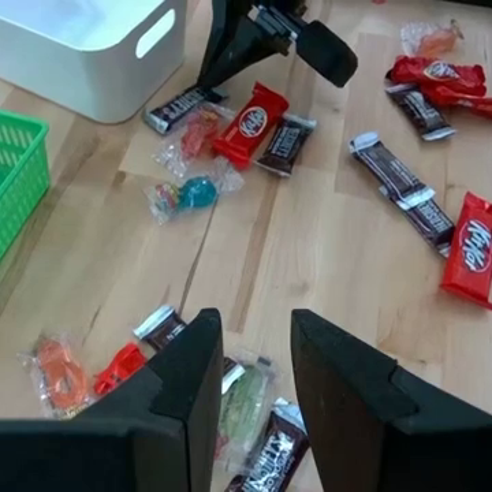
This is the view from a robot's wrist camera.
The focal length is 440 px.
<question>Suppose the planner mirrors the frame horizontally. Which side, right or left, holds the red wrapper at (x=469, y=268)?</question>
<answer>left</answer>
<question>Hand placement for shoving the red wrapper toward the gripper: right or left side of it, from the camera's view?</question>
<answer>right</answer>
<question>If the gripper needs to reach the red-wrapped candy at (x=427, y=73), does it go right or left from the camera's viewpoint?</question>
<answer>right</answer>
